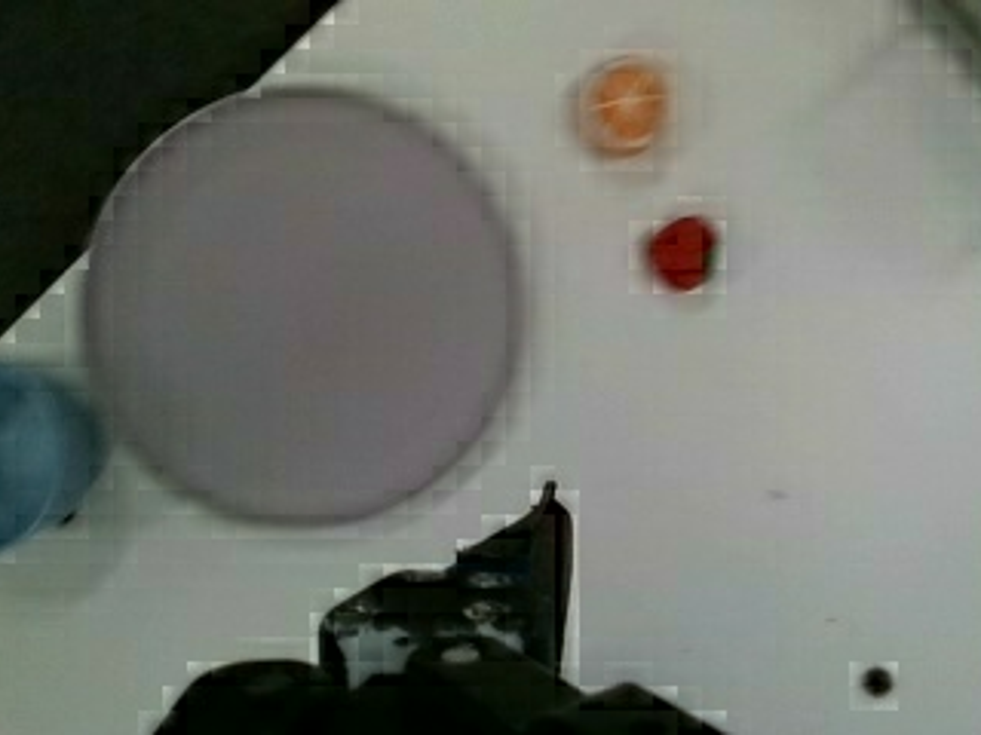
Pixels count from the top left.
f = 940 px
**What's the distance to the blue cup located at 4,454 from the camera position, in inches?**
20.5in.

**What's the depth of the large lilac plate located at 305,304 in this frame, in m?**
0.545m.

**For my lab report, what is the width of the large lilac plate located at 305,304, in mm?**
247mm.

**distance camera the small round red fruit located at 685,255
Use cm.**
54.3cm.

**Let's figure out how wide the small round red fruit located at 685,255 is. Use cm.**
3.5cm.

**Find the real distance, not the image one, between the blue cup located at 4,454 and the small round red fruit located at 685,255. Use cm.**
39.4cm.

